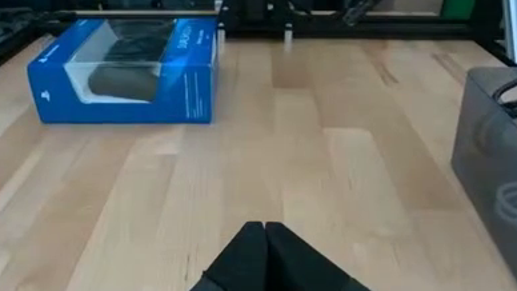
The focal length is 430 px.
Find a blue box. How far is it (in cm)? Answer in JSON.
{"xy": [123, 71], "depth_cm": 43.5}
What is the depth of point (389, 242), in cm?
31.1
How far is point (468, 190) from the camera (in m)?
0.36
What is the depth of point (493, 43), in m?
0.68
